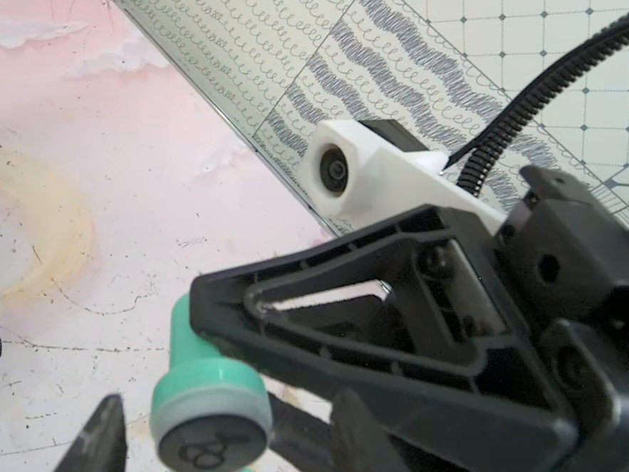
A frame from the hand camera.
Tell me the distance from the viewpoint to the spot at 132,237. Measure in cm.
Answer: 46.6 centimetres
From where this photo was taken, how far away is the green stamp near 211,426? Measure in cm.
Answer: 10.5 centimetres
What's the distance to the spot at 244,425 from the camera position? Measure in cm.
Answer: 10.8 centimetres
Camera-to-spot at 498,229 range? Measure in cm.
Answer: 15.0 centimetres
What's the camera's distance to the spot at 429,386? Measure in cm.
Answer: 11.2 centimetres
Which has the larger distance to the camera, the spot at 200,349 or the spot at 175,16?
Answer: The spot at 175,16
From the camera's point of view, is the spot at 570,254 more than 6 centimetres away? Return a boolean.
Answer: True
